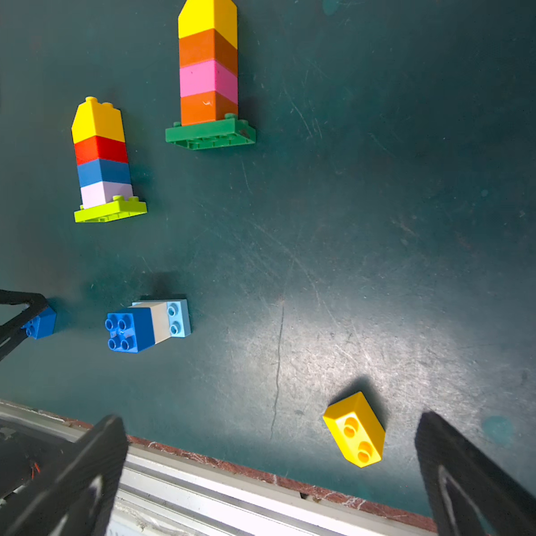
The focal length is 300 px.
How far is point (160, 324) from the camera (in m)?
0.277
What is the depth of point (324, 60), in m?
0.211
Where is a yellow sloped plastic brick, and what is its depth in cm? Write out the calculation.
Pixel: (351, 421)
Opposite edges: (337, 443), (377, 420)
Size in pixels = √((377 − 337)² + (443 − 420)²) = 46 px
True size ≈ 3.2 cm
Depth = focal length × true size / size in pixels = 300 × 3.2 / 46 = 20.9 cm
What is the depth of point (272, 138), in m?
0.233
